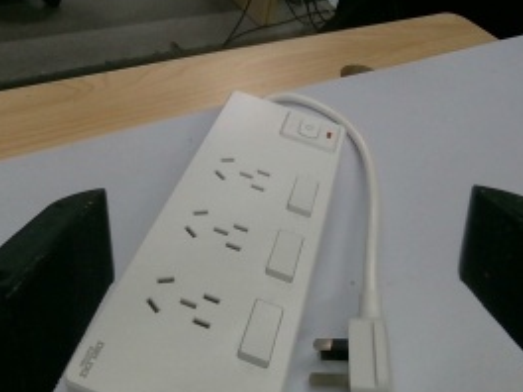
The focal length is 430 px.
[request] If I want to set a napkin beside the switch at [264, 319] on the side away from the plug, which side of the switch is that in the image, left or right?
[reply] left
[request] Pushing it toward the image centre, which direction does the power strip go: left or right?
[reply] right
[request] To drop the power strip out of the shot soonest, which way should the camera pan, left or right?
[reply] right
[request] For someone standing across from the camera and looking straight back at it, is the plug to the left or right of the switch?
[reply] left
